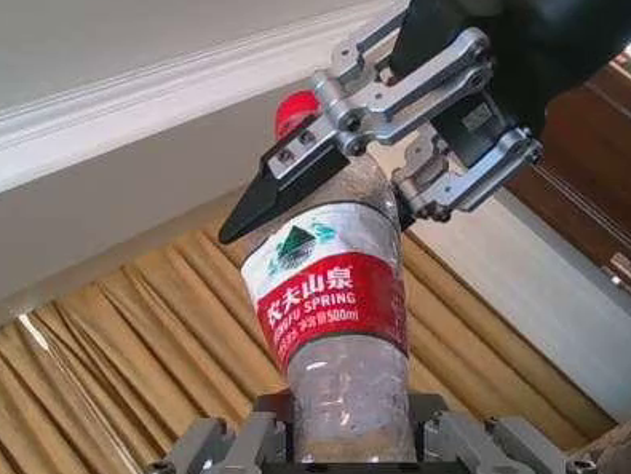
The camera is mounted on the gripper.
Which of the spot at (50, 16) and the spot at (582, 347) is at the greater distance from the camera? -> the spot at (582, 347)
What's the depth to the spot at (43, 40)? (in metres) -> 1.79 m
Give the 3D distance separating the spot at (50, 16) and the spot at (582, 347). (in metres) -> 2.07 m
